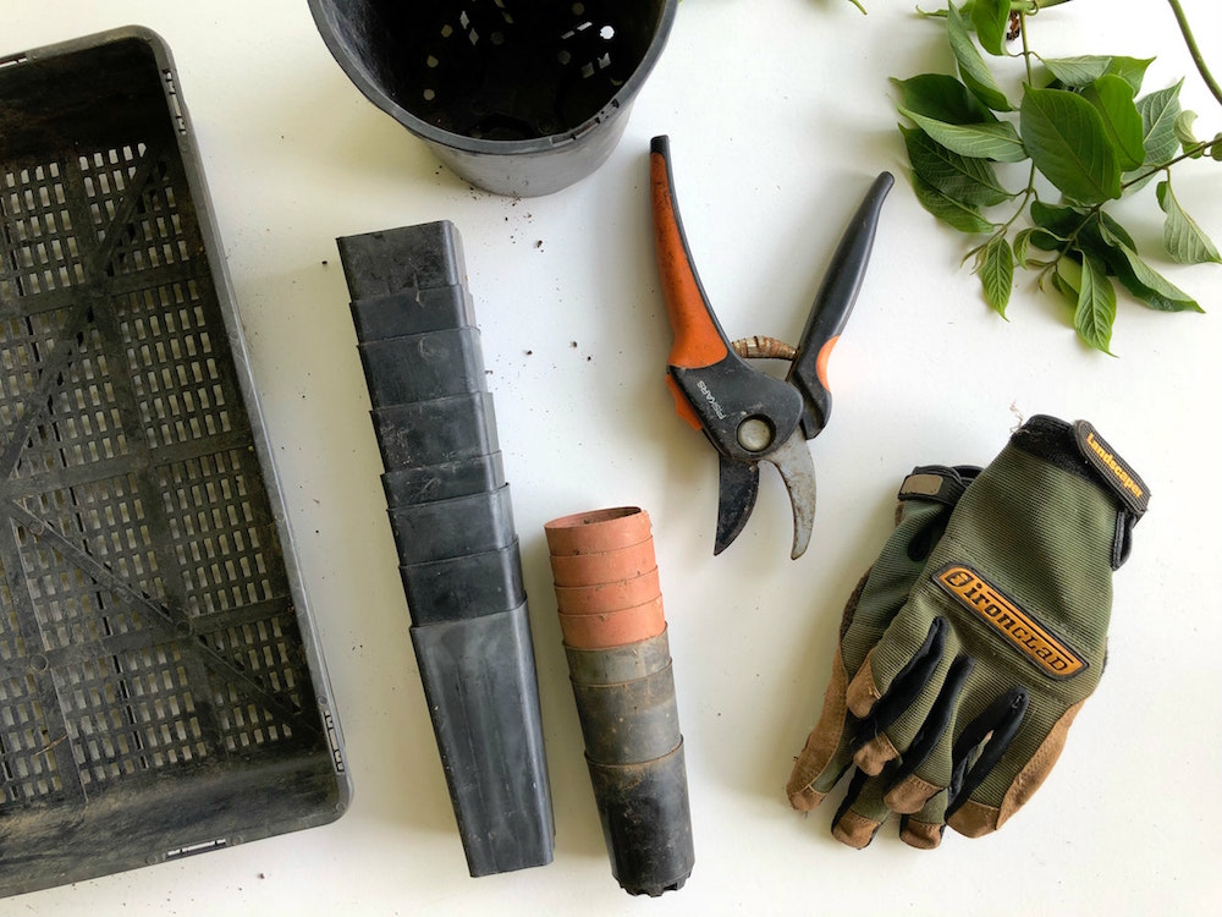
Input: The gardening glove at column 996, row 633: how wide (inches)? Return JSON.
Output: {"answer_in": 3.8}
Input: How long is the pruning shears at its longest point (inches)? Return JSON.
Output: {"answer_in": 8.1}
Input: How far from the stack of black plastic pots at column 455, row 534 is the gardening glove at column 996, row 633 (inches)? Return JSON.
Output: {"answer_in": 9.9}
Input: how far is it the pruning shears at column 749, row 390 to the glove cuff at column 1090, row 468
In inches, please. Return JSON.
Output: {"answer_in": 6.2}
